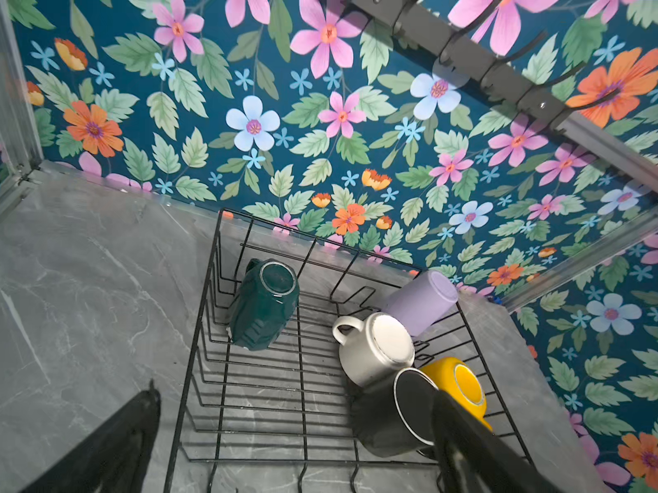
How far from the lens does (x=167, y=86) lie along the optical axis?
0.39 meters

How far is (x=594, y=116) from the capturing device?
0.52m

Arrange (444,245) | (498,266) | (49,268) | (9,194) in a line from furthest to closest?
(498,266)
(444,245)
(9,194)
(49,268)

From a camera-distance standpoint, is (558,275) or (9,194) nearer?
(9,194)

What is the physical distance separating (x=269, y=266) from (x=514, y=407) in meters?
0.61

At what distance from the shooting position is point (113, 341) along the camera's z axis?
12.49 inches

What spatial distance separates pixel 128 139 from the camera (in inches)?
17.09

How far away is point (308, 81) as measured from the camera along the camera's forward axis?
422mm

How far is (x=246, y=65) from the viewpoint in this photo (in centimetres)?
39.4

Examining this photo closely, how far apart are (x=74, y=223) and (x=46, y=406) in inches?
9.81

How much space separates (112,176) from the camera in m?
0.47

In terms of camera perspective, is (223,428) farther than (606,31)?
No

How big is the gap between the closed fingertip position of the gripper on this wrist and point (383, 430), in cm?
30.2

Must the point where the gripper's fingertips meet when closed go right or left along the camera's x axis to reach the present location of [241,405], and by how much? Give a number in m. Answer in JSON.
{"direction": "left", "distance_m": 0.104}

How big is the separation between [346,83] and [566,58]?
12.35 inches

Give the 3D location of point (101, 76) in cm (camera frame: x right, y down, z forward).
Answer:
(-33.8, -23.7, 37.1)

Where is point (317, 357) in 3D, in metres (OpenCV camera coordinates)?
(-0.022, 0.171, 0.452)

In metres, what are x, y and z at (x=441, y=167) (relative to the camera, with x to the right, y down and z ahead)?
(0.210, -0.141, 0.561)

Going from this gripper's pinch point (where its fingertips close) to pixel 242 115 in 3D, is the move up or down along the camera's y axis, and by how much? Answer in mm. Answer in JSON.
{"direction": "up", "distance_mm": 254}

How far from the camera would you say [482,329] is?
0.74m

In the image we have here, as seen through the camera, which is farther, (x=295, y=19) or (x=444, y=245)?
(x=444, y=245)

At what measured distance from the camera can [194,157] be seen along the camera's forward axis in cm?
47.2

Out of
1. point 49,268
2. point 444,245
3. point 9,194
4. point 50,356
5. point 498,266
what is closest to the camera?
point 50,356

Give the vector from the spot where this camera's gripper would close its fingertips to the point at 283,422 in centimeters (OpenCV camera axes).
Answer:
(-5.1, 17.2, 27.3)

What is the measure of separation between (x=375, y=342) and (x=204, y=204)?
40.9cm

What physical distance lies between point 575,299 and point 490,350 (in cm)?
27.4

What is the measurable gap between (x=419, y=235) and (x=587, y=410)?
53.5 centimetres
